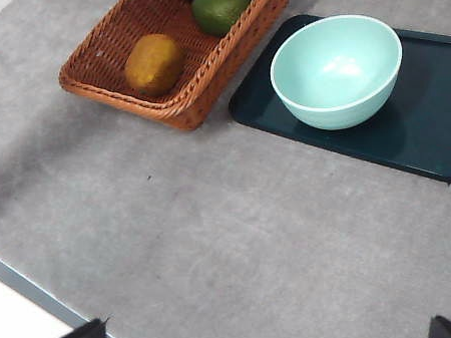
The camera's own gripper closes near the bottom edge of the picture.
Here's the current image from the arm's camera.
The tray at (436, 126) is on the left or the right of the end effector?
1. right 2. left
1

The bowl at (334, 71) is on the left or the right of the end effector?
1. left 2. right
2

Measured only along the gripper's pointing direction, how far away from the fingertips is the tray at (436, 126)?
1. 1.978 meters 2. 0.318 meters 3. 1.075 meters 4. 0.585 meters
2

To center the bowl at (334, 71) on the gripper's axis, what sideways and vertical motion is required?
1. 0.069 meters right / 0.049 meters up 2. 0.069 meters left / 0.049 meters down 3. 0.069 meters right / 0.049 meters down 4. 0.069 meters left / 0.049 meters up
1

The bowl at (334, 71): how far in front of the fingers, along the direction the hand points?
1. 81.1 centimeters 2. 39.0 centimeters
2

